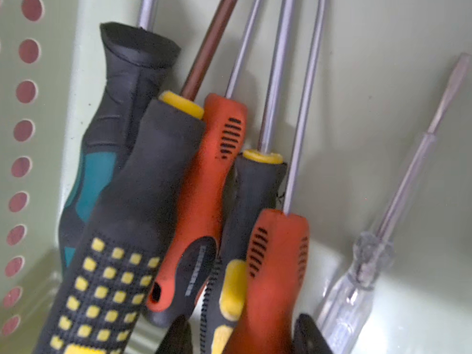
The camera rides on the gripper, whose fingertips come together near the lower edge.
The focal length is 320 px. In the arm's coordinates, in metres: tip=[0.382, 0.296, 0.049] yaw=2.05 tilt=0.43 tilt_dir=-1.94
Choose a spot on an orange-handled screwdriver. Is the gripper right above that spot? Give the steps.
Orange-handled screwdriver: at (273, 268)
Where the gripper would land: (251, 337)
Gap right in the picture ~ 0.007 m
Gap up in the picture ~ 0.021 m
Picture right, in the arm's axes = (cos(yaw), sin(yaw)) = (cos(2.05), sin(2.05)) = (-0.461, 0.887)
Picture up, in the arm's axes = (-sin(yaw), cos(yaw)) = (-0.887, -0.461)
Move = gap right * picture right + gap up * picture up = 0.007 * (-0.461, 0.887) + 0.021 * (-0.887, -0.461) = (-0.022, -0.003) m
Goal = tip + move = (0.382, 0.296) + (-0.022, -0.003) = (0.360, 0.293) m
Length of the move = sqrt((-0.022)**2 + (-0.003)**2) = 0.022 m
Lined up (within 0.02 m)? 0.022 >= 0.02, so no
